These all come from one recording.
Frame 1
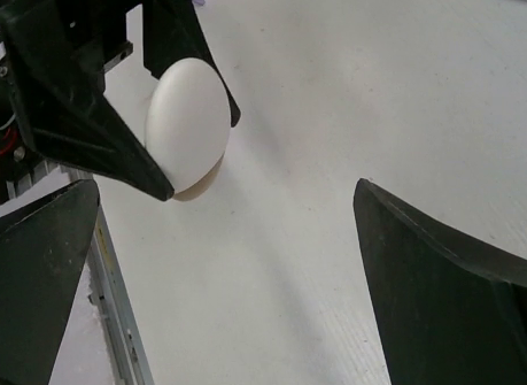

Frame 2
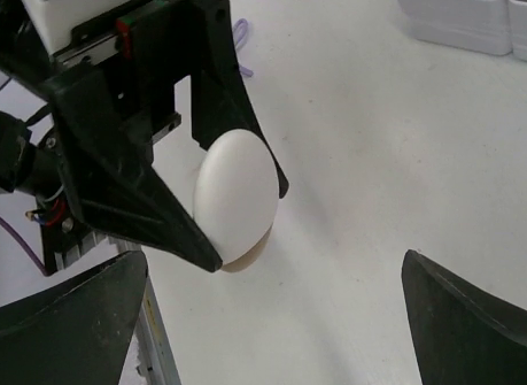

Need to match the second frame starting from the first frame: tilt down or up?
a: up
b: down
a: up

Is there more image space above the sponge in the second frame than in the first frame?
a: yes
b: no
a: yes

